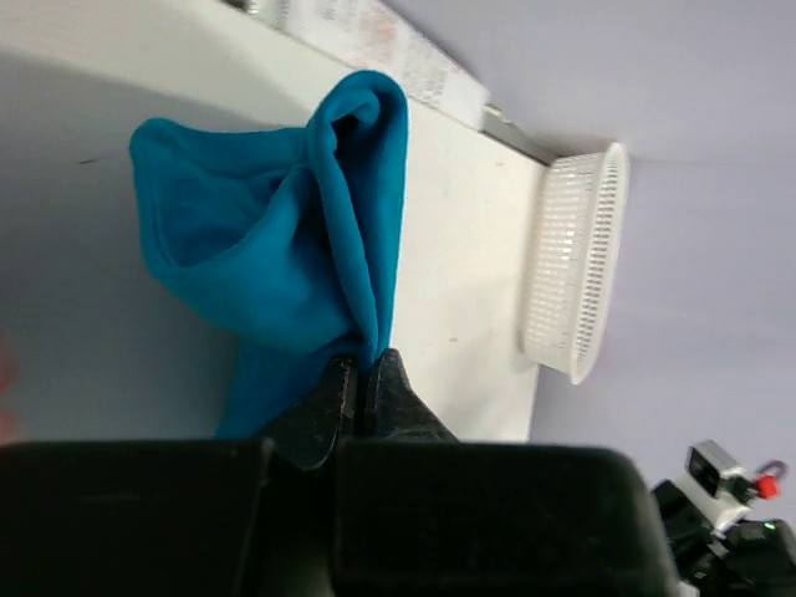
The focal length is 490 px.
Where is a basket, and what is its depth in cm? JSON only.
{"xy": [585, 193], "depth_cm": 65.2}
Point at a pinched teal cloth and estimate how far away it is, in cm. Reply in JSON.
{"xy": [271, 226], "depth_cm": 12.8}
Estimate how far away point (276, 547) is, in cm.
4.6
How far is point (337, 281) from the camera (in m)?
0.135
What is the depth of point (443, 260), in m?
0.477
